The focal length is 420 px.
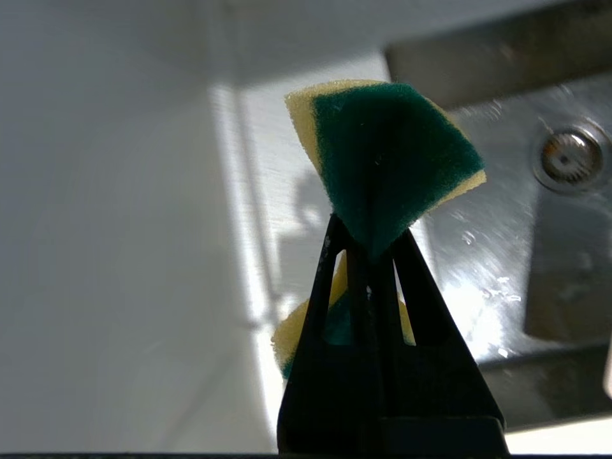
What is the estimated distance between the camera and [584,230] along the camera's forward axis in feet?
1.89

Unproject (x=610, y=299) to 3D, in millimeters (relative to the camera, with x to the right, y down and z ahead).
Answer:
(428, 98, 554)

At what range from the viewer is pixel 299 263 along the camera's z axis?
1.384 ft

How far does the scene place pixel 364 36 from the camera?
0.45 metres

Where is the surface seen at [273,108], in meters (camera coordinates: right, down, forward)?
(-0.034, -0.130, 0.451)

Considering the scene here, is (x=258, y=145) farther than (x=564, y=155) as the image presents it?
No

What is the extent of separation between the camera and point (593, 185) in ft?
1.91

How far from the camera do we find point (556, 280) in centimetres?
57.3

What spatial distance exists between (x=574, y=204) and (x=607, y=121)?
0.14 m

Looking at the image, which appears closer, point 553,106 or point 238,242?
point 238,242

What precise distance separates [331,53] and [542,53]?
30.3 centimetres

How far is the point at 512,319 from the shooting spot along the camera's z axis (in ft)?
1.90

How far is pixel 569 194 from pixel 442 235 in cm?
19.3

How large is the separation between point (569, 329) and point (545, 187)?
207mm

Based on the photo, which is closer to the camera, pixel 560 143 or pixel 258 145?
pixel 258 145

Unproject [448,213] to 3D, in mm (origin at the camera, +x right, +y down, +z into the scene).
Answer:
(216, -24, 619)

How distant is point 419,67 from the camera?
0.52 m

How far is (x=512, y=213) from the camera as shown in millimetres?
599

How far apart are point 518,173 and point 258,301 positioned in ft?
1.44

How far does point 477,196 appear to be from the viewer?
61.0 centimetres

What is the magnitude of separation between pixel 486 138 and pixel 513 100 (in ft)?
0.23
